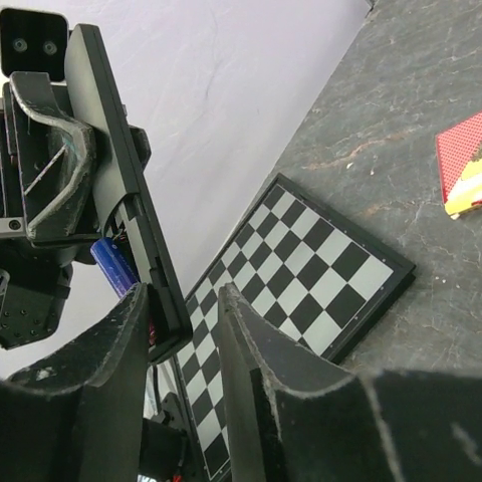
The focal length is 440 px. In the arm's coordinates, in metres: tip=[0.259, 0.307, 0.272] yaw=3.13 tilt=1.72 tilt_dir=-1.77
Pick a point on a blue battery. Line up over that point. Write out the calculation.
Blue battery: pixel (112, 263)
Spot straight below the gripper: (184, 291)
Offset right in the image ≈ -0.018 m
Offset up in the image ≈ 0.016 m
Image right, in the arm's axes = (cos(yaw), sin(yaw)) = (cos(3.13), sin(3.13)) = (-1.000, 0.012)
Image up, in the arm's axes = (-sin(yaw), cos(yaw)) = (-0.012, -1.000)
Move = offset right × image right + offset up × image up = -0.018 × (-1.000, 0.012) + 0.016 × (-0.012, -1.000) = (0.018, -0.016) m
Goal = tip + move = (0.259, 0.307) + (0.018, -0.016) = (0.277, 0.291) m
Length of the move = √(0.018² + (-0.016)²) = 0.024 m
Already lined up (within 0.02 m)? 0.024 ≥ 0.02, so no
